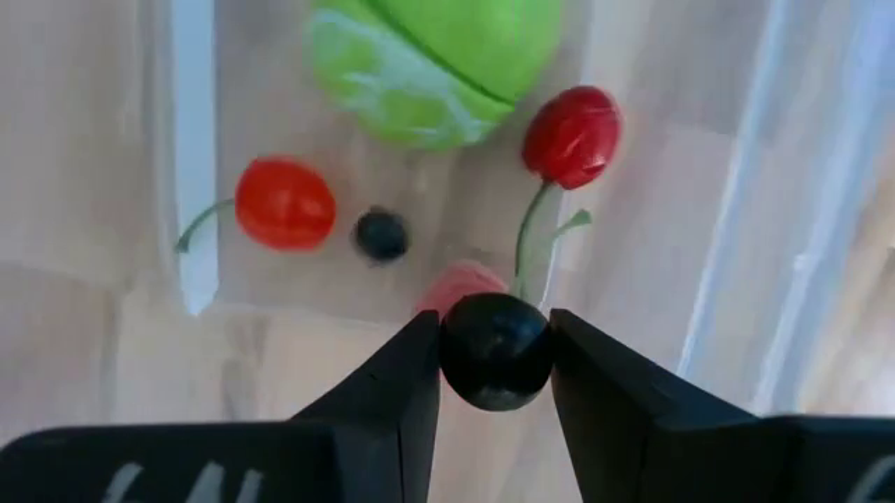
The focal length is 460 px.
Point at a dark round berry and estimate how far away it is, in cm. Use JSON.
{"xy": [497, 351], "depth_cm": 9.0}
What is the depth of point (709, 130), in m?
0.127
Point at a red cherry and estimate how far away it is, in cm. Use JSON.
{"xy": [574, 133], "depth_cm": 11.4}
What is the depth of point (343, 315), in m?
0.140
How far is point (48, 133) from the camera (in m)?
0.131
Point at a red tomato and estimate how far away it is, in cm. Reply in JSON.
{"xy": [283, 203], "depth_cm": 12.3}
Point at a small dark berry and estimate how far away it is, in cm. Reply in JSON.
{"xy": [381, 232], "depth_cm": 13.1}
